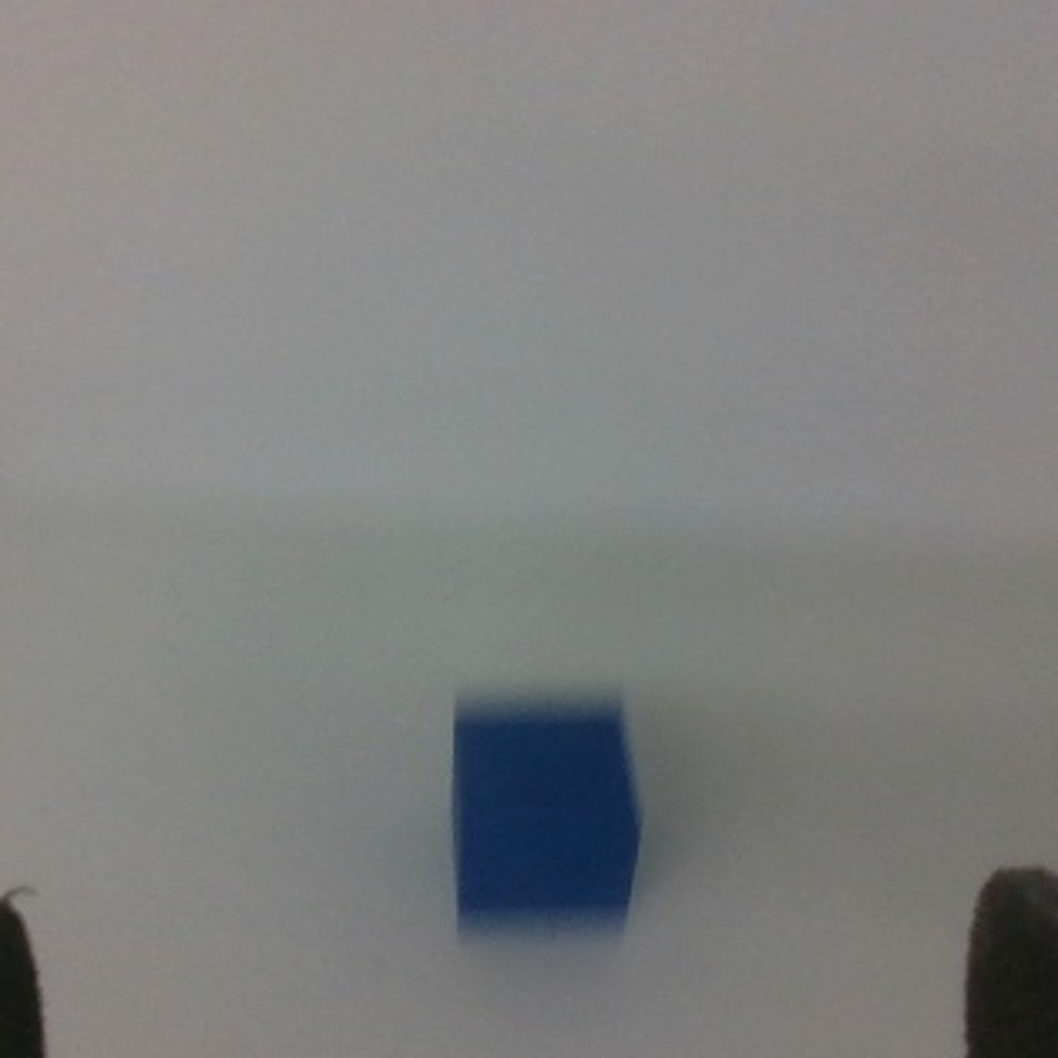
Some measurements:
Q: will need to grip the blue cube, how wide is it
A: Approximately 5.0 centimetres.
Q: Estimate the camera's range to the blue cube.
A: Approximately 41.5 centimetres.
